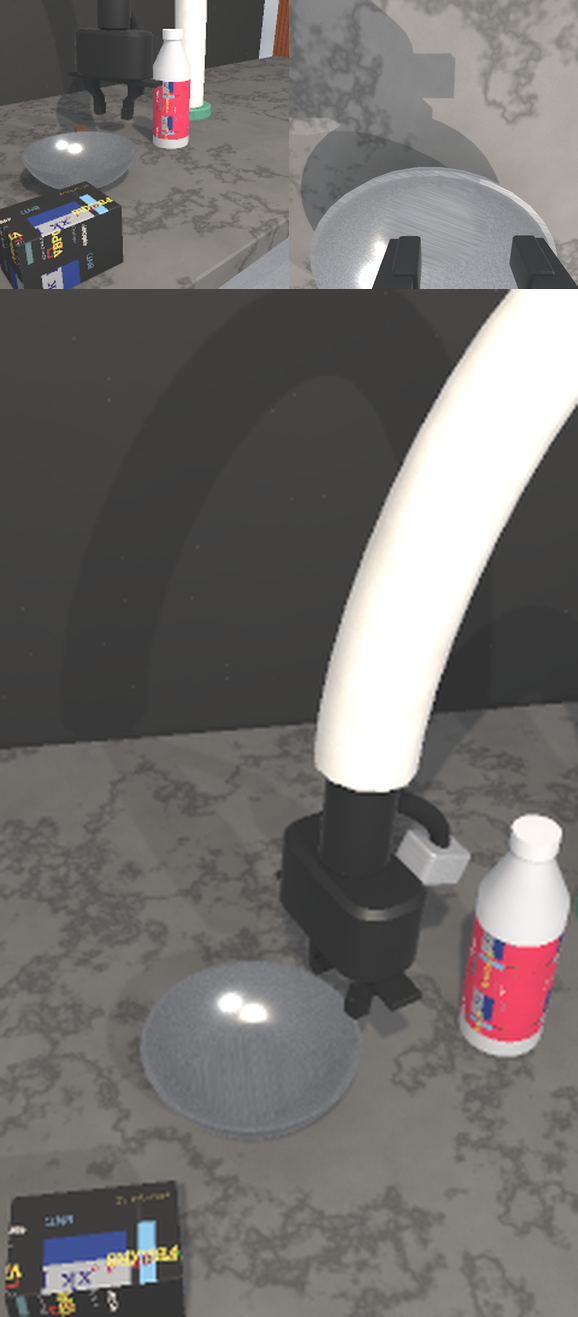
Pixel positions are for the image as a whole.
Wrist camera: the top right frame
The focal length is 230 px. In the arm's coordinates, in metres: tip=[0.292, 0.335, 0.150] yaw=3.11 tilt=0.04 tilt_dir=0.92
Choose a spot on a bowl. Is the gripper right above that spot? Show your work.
Bowl: at (433, 212)
Where the gripper would land: (456, 176)
Error right in the picture ≈ -0.015 m
Error up in the picture ≈ -0.040 m
Picture right, in the arm's axes = (cos(yaw), sin(yaw)) = (cos(3.11), sin(3.11)) = (-1.000, 0.032)
Picture up, in the arm's axes = (-sin(yaw), cos(yaw)) = (-0.032, -1.000)
Move = error right × picture right + error up × picture up = -0.015 × (-1.000, 0.032) + (-0.040) × (-0.032, -1.000) = (0.016, 0.040) m
New position = tip + move = (0.292, 0.335) + (0.016, 0.040) = (0.308, 0.375) m
Length of the move = √(0.016² + 0.040²) = 0.043 m
Lined up (within 0.02 m)? 0.043 ≥ 0.02, so no
